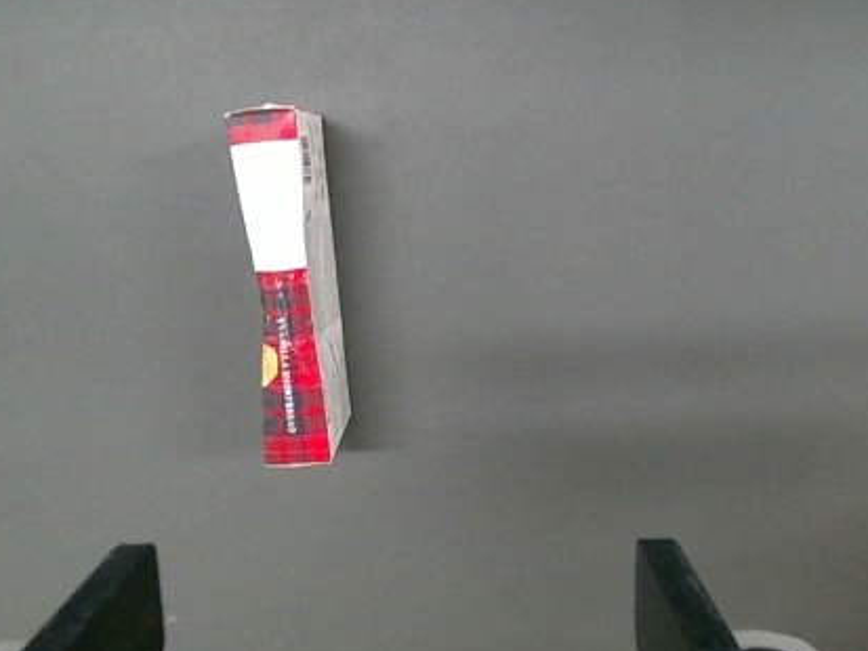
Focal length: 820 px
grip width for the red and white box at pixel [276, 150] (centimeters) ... 4.5
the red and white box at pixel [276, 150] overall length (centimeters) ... 21.5
